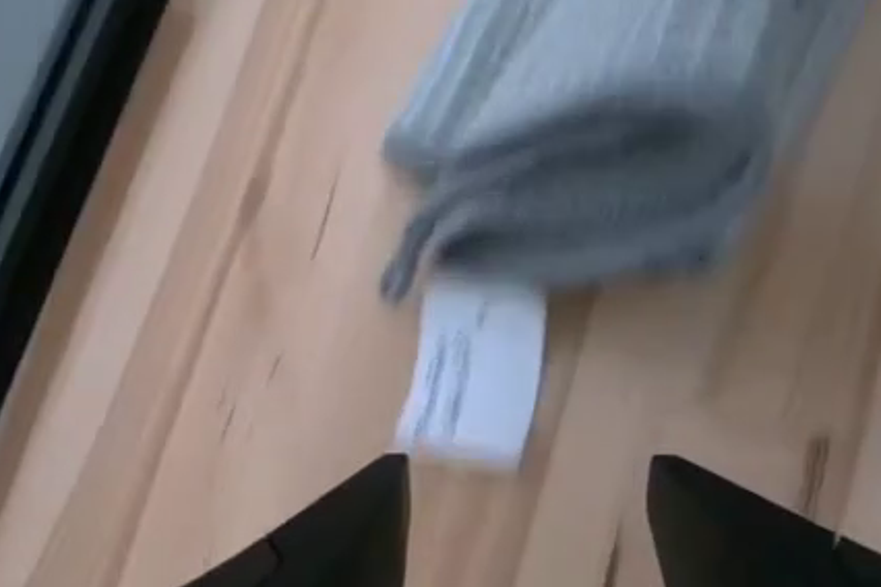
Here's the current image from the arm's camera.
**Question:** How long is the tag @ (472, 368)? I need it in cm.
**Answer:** 5.0

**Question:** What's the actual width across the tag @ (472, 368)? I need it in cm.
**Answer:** 3.5

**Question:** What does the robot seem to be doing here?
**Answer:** Reaching toward a grey cloth item

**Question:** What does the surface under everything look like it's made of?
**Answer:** Light-coloured wood

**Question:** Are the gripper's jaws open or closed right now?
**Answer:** Open

